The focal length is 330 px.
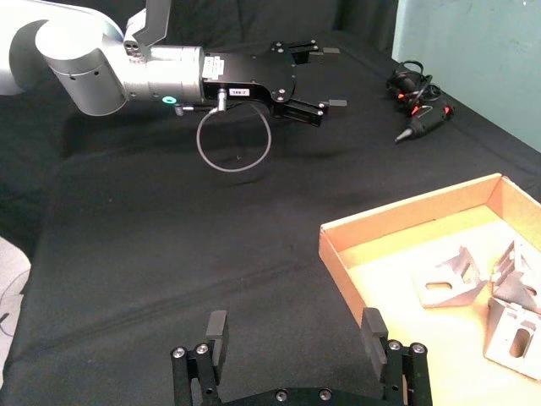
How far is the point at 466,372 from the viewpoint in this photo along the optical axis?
9.68 inches

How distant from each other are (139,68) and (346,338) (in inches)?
12.38

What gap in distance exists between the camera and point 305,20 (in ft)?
2.664

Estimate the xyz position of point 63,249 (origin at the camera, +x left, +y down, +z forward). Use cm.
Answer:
(21.1, 4.7, 33.8)

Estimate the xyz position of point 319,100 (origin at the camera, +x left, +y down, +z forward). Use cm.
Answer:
(-8.1, -16.7, 53.6)

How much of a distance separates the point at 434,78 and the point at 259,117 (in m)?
0.629

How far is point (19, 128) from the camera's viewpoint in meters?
0.852

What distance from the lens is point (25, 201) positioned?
0.989m

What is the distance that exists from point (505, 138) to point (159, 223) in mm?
461

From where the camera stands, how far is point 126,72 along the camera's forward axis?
32.8cm

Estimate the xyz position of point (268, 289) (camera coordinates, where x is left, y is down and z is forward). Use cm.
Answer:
(0.1, 7.7, 30.0)

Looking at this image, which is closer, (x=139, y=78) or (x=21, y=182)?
(x=139, y=78)

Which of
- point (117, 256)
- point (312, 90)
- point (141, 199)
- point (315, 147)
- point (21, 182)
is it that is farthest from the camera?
point (21, 182)

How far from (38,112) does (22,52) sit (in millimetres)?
630

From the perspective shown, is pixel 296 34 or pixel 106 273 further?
pixel 296 34

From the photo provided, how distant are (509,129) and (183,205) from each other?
0.730 m

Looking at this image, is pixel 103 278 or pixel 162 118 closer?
pixel 103 278

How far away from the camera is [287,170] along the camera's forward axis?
419 millimetres

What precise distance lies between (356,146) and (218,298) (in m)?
0.278

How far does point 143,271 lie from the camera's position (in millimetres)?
317

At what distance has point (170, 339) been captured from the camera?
10.60 inches

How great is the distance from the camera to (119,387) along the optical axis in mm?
245

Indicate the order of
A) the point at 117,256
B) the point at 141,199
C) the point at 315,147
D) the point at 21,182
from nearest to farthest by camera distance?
the point at 117,256, the point at 141,199, the point at 315,147, the point at 21,182
